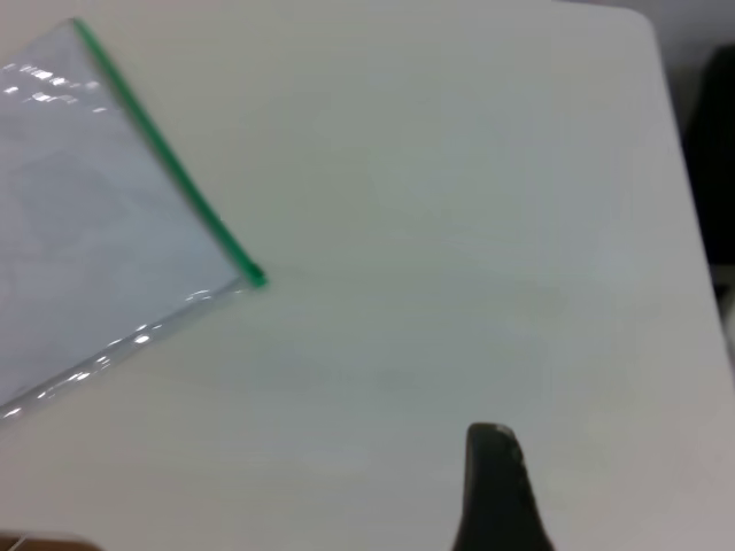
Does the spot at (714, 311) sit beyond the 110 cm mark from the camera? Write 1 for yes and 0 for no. 0
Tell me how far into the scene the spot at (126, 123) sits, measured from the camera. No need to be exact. about 61 cm
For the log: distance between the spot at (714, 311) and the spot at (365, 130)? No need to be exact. about 32 cm
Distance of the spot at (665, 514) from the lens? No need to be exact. about 46 cm
